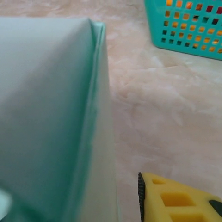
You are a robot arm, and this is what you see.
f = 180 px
Operator: Which way to the basket @ (215, 27) from the tool tip, left or right?
Options: right | left
Robot: right
Operator: How much distance separates the camera from the basket @ (215, 27)?
Options: 19.6 inches | 12.5 inches | 30.6 inches | 8.0 inches
Robot: 8.0 inches
Operator: I'd like to know the vertical offset, gripper frame, from my fingers' line to the basket @ (215, 27).
Options: 2.8 inches down | 2.8 inches up
Robot: 2.8 inches up
